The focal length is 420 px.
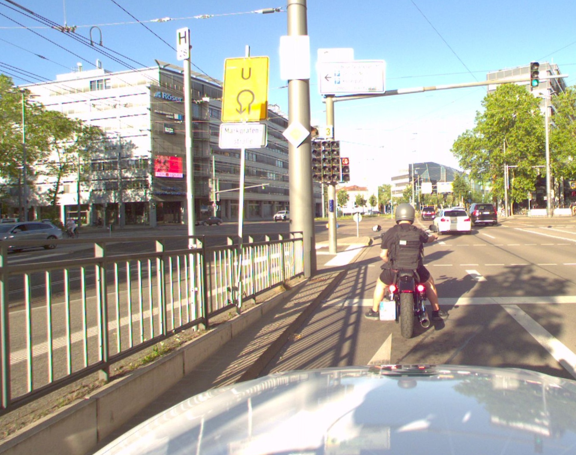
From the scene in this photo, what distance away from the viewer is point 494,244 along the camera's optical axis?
15.4 meters

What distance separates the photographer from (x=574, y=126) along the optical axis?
52434 millimetres

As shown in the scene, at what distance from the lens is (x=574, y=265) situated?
9.15 meters

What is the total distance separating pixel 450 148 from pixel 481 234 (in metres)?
50.2

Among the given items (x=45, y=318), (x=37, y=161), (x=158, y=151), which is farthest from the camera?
(x=158, y=151)

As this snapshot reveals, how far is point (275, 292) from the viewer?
6942mm

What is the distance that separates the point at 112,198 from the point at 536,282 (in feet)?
248

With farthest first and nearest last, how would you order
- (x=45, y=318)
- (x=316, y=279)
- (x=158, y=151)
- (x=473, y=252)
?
(x=158, y=151)
(x=473, y=252)
(x=316, y=279)
(x=45, y=318)

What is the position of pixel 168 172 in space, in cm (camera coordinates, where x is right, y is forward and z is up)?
(-1759, 7210, 871)

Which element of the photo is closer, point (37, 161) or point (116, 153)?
point (37, 161)

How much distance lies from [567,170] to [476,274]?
193 ft

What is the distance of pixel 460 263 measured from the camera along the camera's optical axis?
1046 cm

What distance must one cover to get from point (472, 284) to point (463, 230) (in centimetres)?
1411

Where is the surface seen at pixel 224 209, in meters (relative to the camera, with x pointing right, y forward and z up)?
(-10.82, 83.59, 3.51)

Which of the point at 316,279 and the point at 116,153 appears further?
the point at 116,153

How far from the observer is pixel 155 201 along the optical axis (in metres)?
72.6

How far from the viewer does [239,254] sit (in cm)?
1591

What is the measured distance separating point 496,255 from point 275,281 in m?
8.06

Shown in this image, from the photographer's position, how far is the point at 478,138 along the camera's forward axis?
55.0 m

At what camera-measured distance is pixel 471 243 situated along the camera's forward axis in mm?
16123

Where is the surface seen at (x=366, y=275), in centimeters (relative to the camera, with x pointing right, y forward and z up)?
(183, 944, -110)

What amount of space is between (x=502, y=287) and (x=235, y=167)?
79.4m

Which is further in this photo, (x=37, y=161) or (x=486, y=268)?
(x=37, y=161)
